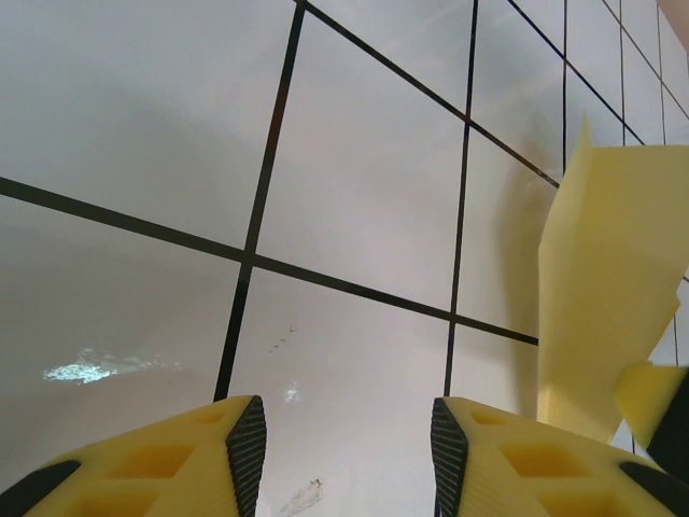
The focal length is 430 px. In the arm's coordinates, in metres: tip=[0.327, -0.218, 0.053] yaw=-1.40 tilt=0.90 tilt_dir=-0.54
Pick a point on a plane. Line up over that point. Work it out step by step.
Plane: at (608, 292)
Going straight down, the gripper lands at: (253, 394)
Error right in the picture ≈ 0.158 m
Error up in the picture ≈ 0.037 m
Picture right, in the arm's axes = (cos(yaw), sin(yaw)) = (cos(-1.40), sin(-1.40)) = (0.170, -0.985)
Picture up, in the arm's axes = (-sin(yaw), cos(yaw)) = (0.985, 0.170)
Move = error right × picture right + error up × picture up = 0.158 × (0.170, -0.985) + 0.037 × (0.985, 0.170) = (0.063, -0.149) m
New position = tip + move = (0.327, -0.218) + (0.063, -0.149) = (0.390, -0.367) m
Distance to move = √(0.063² + (-0.149)²) = 0.162 m
Lined up to begin with (within 0.02 m)? 0.162 ≥ 0.02, so no
